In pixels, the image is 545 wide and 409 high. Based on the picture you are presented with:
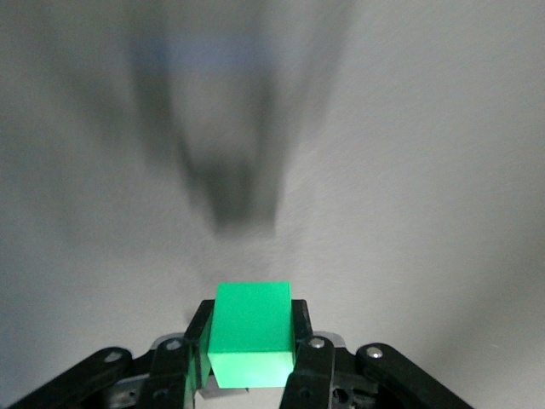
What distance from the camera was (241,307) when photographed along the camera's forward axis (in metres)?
0.143

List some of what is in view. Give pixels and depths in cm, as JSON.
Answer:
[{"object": "green cube", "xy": [252, 332], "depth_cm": 13.3}]

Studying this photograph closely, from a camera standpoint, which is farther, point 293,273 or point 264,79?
point 293,273

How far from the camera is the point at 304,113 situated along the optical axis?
0.488ft

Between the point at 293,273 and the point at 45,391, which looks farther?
the point at 293,273

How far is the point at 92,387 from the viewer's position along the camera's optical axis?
9.7 centimetres

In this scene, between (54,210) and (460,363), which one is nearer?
(54,210)

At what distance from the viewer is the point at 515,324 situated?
26.2 cm

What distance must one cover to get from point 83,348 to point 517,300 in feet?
1.092

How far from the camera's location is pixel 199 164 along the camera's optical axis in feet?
0.533

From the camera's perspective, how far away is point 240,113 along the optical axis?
0.484ft

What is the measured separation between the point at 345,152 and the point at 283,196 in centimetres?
3.9

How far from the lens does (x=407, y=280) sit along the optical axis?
0.733ft

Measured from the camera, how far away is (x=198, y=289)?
220mm

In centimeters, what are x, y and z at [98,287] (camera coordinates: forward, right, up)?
(21.4, -11.5, -5.2)

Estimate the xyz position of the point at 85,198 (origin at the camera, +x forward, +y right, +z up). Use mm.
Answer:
(171, -99, 5)

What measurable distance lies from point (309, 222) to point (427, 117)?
81mm

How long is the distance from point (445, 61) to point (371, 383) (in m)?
0.128
